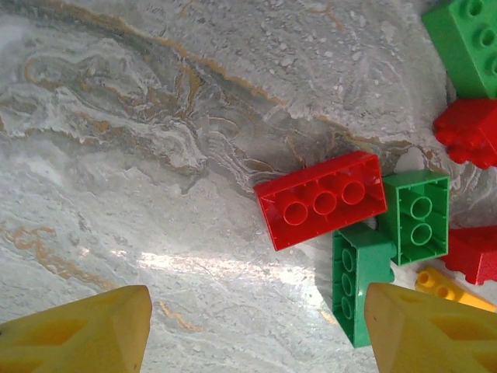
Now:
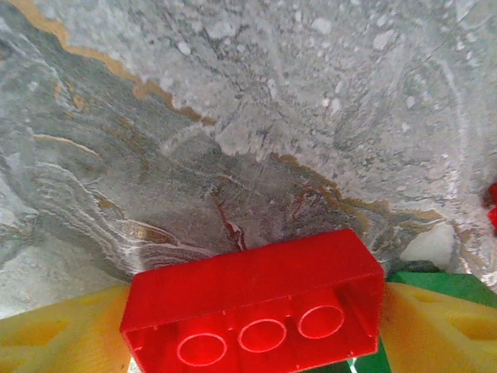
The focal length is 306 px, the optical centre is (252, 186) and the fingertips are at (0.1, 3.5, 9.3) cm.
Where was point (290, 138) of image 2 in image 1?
[322, 107]
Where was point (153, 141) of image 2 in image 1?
[260, 115]
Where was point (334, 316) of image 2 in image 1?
[361, 191]
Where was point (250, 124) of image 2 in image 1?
[303, 102]
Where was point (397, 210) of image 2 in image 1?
[385, 141]
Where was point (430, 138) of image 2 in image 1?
[391, 99]
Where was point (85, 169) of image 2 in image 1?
[230, 132]
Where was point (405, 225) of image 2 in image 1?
[391, 150]
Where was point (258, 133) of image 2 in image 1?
[306, 106]
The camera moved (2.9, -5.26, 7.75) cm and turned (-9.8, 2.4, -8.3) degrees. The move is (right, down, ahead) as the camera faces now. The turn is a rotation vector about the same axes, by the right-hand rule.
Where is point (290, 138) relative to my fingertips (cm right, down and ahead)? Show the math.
Same point in image 1: (322, 107)
Lens distortion: small
Without the rotation = (322, 107) rotated by (9.8, -2.4, 8.3) degrees = (327, 60)
Shift in y = 60 - 138 = -78 px
Pixels from centre = 60 - 186 = -126 px
Depth = (focal length * move down - pixels from centre * move ahead) / shift = (306 * (-5.26) - (-126) * 7.75) / (-78) = (-1609.56 - (-976.5)) / (-78) = -633.06 / (-78) = 8.1 cm
Right of the camera = (x - centre x) * depth / focal length = (290 - 252) * 8.1 / 306 = 1.0 cm
Down from the camera = (y - centre y) * depth / focal length = (138 - 186) * 8.1 / 306 = -1.3 cm
From the fingertips = (right, down, depth) - fingertips = (1.0, -1.3, 8.1) - (0.1, 3.5, 9.3) = (0.9, -4.8, -1.2) cm
Between the fingers? no
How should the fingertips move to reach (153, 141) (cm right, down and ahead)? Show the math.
Same point in image 1: (260, 115)
Lens distortion: small
Without the rotation = (260, 115) rotated by (9.8, -2.4, 8.3) degrees = (262, 58)
Shift in x = 262 - 153 = 109 px
Pixels from centre = 262 - 252 = 10 px
Depth = (focal length * move right - pixels from centre * move ahead) / shift = (306 * 2.9 - 10 * 7.75) / 109 = (887.4 - 77.5) / 109 = 809.9 / 109 = 7.4 cm
Right of the camera = (x - centre x) * depth / focal length = (153 - 252) * 7.4 / 306 = -2.4 cm
Down from the camera = (y - centre y) * depth / focal length = (141 - 186) * 7.4 / 306 = -1.1 cm
From the fingertips = (right, down, depth) - fingertips = (-2.4, -1.1, 7.4) - (0.1, 3.5, 9.3) = (-2.5, -4.6, -1.9) cm
Between the fingers? no
